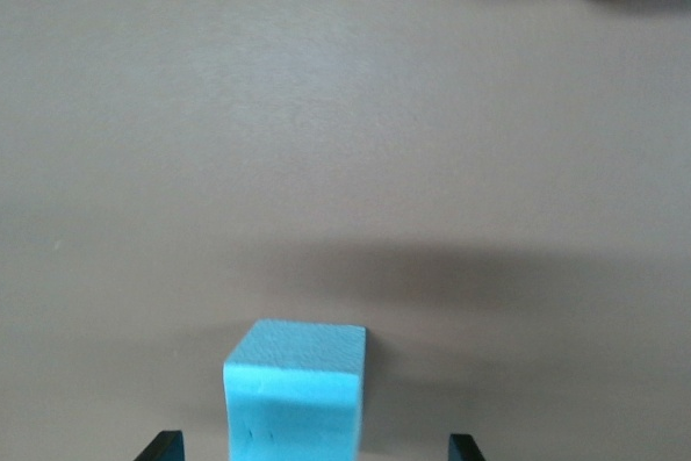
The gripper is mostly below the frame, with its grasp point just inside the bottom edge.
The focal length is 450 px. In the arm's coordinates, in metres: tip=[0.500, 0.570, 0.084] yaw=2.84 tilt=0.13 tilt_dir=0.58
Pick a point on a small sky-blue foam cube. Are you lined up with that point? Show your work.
Small sky-blue foam cube: at (294, 372)
Where the gripper would land: (331, 397)
Error right in the picture ≈ -0.017 m
Error up in the picture ≈ 0.010 m
Picture right, in the arm's axes = (cos(yaw), sin(yaw)) = (cos(2.84), sin(2.84)) = (-0.955, 0.297)
Picture up, in the arm's axes = (-sin(yaw), cos(yaw)) = (-0.297, -0.955)
Move = error right · picture right + error up · picture up = -0.017 · (-0.955, 0.297) + 0.010 · (-0.297, -0.955) = (0.013, -0.015) m
New position = tip + move = (0.500, 0.570) + (0.013, -0.015) = (0.513, 0.555) m
Length of the move = √(0.013² + (-0.015)²) = 0.01985 m
Lined up (within 0.02 m)? 0.01985 < 0.02, so yes
